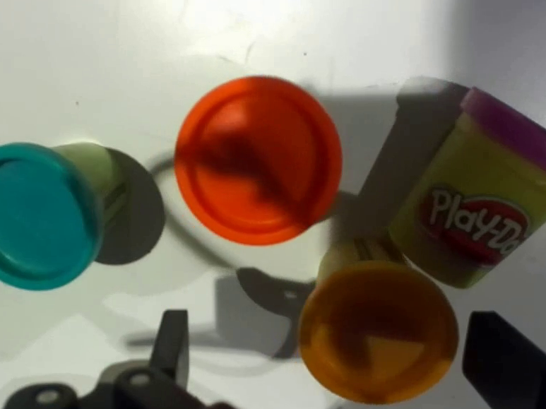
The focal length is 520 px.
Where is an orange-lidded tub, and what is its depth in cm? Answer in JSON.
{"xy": [378, 346], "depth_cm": 17.5}
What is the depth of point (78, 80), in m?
0.209
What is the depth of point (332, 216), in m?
0.213
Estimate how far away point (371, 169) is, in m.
0.204
